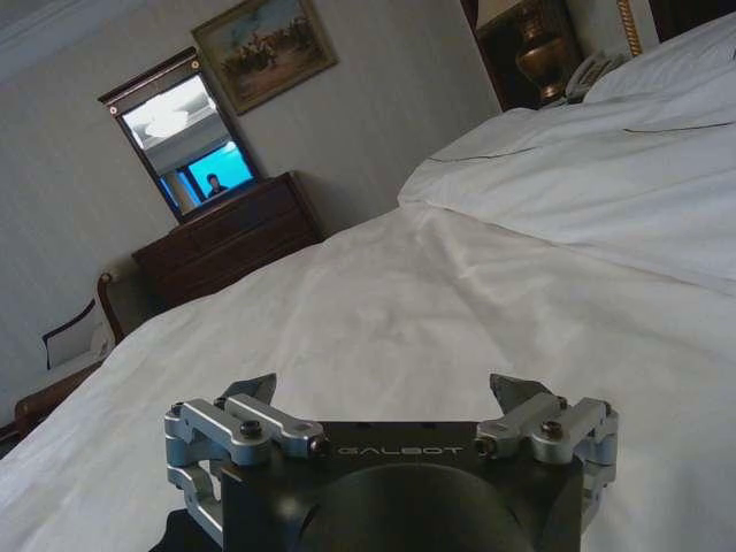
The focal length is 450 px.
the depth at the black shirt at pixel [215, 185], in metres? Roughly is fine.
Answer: 3.28 m
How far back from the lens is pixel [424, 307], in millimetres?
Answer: 561 mm
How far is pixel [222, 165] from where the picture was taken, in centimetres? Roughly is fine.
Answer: 325 cm
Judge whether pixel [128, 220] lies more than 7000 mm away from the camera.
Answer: no
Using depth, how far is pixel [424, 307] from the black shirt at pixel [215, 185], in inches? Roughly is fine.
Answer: 120 in
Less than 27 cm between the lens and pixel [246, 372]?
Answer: no
